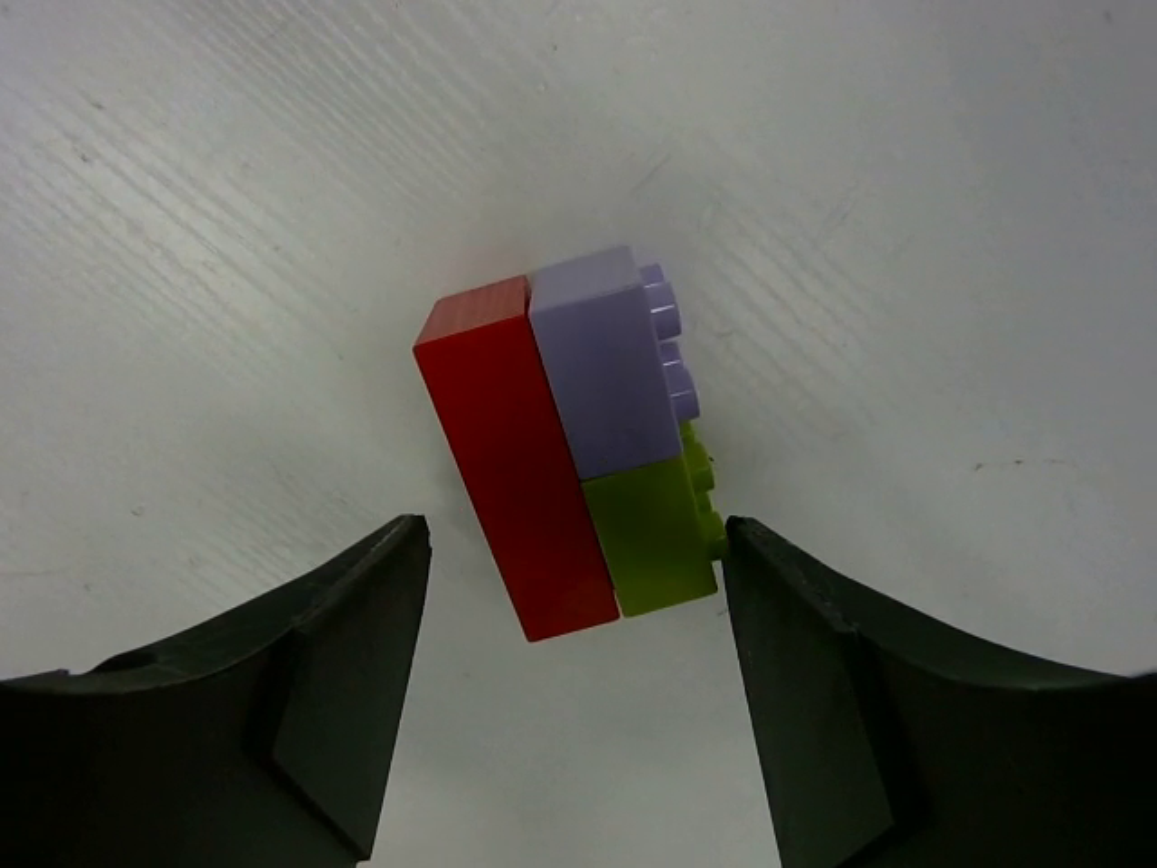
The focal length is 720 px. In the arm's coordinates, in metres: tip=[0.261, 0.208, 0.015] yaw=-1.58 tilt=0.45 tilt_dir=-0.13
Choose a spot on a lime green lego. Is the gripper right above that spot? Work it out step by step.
Lime green lego: pixel (657, 523)
Going straight down, the gripper lands at: (572, 530)
Gap right in the image ≈ 0.014 m
Gap up in the image ≈ 0.013 m
Image right, in the arm's axes = (cos(yaw), sin(yaw)) = (cos(-1.58), sin(-1.58)) = (-0.009, -1.000)
Image up, in the arm's axes = (-sin(yaw), cos(yaw)) = (1.000, -0.009)
Move = gap right * image right + gap up * image up = 0.014 * (-0.009, -1.000) + 0.013 * (1.000, -0.009) = (0.013, -0.014) m
New position = tip + move = (0.261, 0.208) + (0.013, -0.014) = (0.274, 0.194) m
Distance to move = sqrt(0.013^2 + (-0.014)^2) = 0.019 m
Lined up (within 0.02 m)? 0.019 < 0.02, so yes
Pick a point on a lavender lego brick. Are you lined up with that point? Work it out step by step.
Lavender lego brick: pixel (601, 311)
Going straight down, the gripper lands at: (572, 530)
Gap right in the image ≈ 0.005 m
Gap up in the image ≈ 0.051 m
Image right, in the arm's axes = (cos(yaw), sin(yaw)) = (cos(-1.58), sin(-1.58)) = (-0.009, -1.000)
Image up, in the arm's axes = (-sin(yaw), cos(yaw)) = (1.000, -0.009)
Move = gap right * image right + gap up * image up = 0.005 * (-0.009, -1.000) + 0.051 * (1.000, -0.009) = (0.051, -0.005) m
New position = tip + move = (0.261, 0.208) + (0.051, -0.005) = (0.312, 0.203) m
Distance to move = sqrt(0.051^2 + (-0.005)^2) = 0.051 m
Lined up (within 0.02 m)? 0.051 >= 0.02, so no
